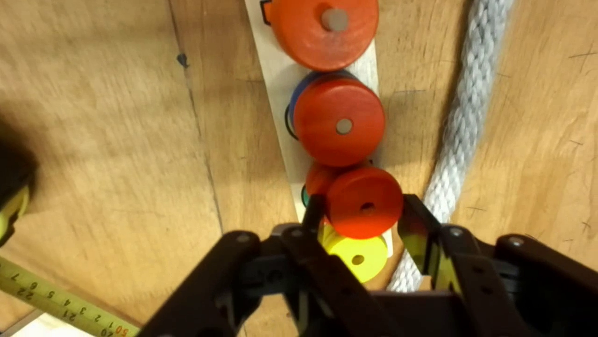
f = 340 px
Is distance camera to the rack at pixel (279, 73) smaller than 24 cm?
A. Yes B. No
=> A
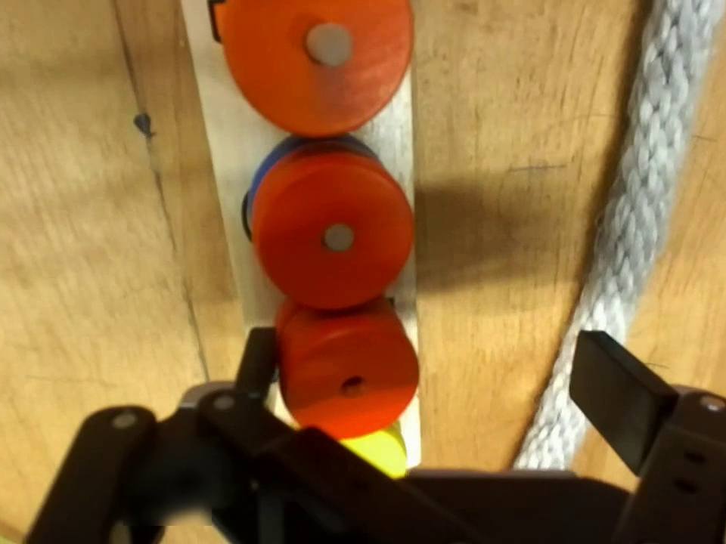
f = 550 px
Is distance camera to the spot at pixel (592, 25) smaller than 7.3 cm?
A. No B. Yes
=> A
